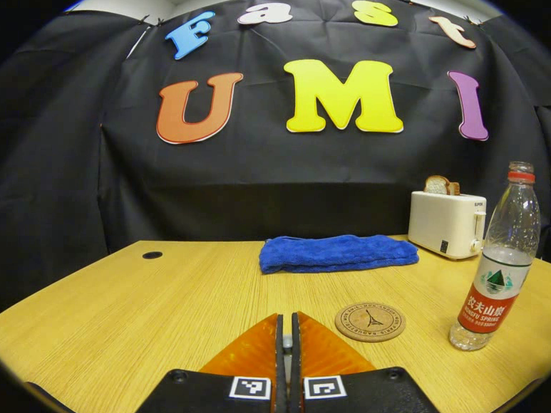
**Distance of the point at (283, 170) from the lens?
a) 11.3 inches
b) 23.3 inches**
b

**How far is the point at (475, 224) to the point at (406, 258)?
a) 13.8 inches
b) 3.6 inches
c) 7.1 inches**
c

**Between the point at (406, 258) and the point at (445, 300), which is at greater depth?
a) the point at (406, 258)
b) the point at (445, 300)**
a

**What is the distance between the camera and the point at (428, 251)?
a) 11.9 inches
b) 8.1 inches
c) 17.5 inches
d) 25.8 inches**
c

